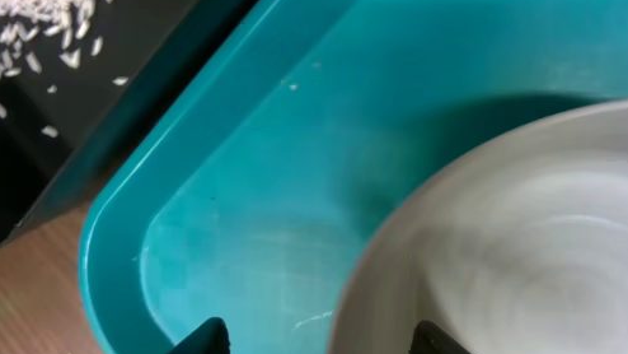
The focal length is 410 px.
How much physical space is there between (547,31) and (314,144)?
0.237ft

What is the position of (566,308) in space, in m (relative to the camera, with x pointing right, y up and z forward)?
(0.072, -0.037, 0.115)

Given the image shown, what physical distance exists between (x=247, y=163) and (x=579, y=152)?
97 millimetres

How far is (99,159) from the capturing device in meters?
0.127

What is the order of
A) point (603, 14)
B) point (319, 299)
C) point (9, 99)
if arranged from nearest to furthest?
point (603, 14) < point (319, 299) < point (9, 99)

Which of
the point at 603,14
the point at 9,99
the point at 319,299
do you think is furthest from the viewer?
the point at 9,99

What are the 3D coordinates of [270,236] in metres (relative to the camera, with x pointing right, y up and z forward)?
(-0.015, -0.020, 0.142)

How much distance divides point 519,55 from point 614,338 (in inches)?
3.28

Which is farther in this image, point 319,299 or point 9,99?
point 9,99

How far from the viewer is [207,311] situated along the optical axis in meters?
0.154

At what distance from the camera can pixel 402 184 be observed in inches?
4.99

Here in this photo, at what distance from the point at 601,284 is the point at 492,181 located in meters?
0.043

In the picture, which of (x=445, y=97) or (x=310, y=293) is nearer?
(x=445, y=97)

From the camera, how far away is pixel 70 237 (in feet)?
0.565

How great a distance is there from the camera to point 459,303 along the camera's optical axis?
0.120 m

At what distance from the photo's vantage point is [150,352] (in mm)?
156

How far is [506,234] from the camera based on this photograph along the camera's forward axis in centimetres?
11.4

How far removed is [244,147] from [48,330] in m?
0.133

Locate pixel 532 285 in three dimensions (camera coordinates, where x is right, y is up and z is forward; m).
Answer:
(0.062, -0.031, 0.116)

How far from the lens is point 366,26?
0.123 m

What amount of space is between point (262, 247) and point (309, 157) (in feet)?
0.120

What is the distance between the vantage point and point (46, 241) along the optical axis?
0.579ft

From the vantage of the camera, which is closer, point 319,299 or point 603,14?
point 603,14
